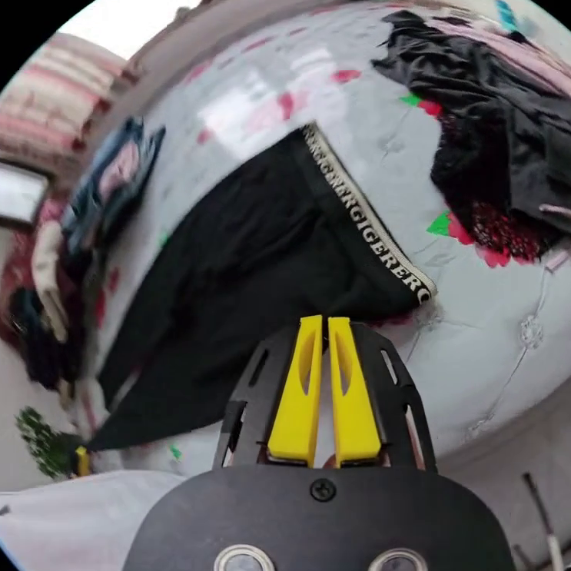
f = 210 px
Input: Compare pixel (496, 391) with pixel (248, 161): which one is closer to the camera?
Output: pixel (496, 391)
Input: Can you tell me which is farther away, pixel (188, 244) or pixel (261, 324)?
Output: pixel (188, 244)
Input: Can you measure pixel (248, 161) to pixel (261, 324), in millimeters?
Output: 258
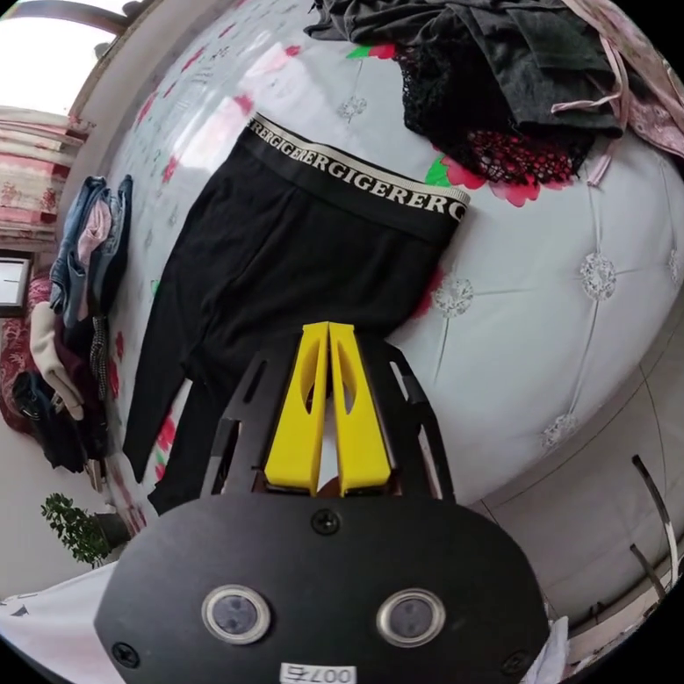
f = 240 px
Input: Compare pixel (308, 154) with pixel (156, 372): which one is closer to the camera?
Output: pixel (308, 154)
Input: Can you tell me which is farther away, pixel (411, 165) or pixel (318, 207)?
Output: pixel (318, 207)
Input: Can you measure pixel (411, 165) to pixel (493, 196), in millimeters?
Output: 72
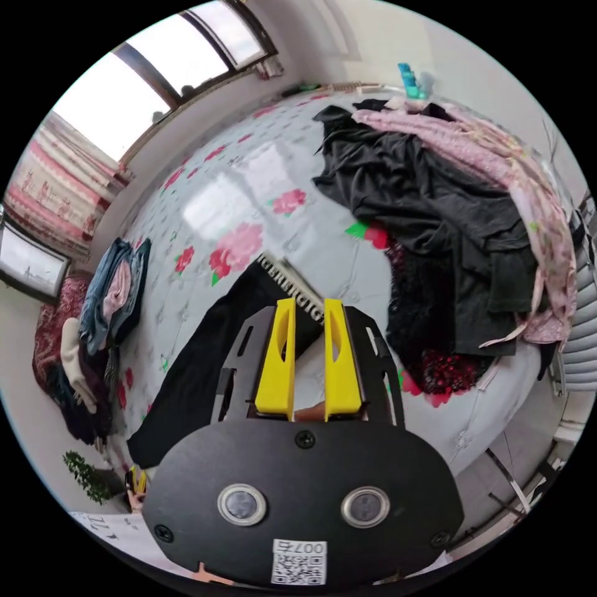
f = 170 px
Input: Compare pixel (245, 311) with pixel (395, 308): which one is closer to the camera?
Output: pixel (395, 308)
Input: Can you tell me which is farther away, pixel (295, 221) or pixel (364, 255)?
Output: pixel (295, 221)
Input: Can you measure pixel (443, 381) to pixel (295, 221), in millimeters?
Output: 350
